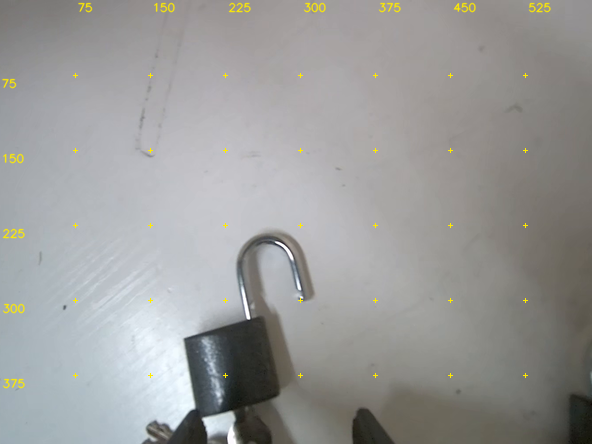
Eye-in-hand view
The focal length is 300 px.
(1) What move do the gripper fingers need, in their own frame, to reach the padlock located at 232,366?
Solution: left 16 millimeters, up 3 millimeters, forward 21 millimeters
